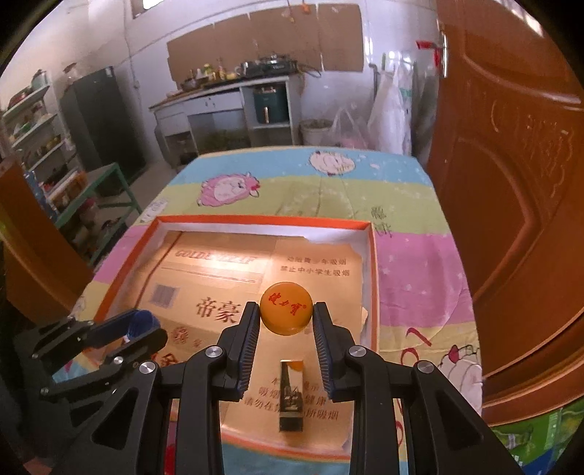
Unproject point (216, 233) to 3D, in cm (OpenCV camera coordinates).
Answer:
(-9.7, -2.2, 29.5)

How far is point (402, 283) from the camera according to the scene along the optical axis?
0.22m

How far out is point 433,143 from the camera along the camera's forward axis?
27.56 inches

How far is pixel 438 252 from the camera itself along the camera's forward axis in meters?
0.24

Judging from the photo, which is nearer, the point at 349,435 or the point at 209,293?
the point at 349,435

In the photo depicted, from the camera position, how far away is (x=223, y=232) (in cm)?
29.0

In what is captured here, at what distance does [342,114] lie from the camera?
1.01 m

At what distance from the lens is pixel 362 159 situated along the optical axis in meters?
0.41

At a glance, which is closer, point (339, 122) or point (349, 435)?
point (349, 435)

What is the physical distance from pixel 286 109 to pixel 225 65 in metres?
0.83

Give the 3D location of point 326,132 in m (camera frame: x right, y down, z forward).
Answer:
(0.277, -0.852, 1.468)

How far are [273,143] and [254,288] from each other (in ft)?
5.29

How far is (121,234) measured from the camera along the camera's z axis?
139.8cm

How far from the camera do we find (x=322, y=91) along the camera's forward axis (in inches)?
58.54

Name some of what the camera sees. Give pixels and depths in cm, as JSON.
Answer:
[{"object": "blue cap", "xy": [144, 322], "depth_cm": 14.6}, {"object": "small gold pack", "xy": [291, 398], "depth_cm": 14.1}, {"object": "orange bottle cap", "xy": [287, 309], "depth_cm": 11.6}]

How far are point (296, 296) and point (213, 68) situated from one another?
2.24 m

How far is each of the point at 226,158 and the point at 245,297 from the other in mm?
381

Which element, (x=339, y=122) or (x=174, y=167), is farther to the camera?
(x=174, y=167)
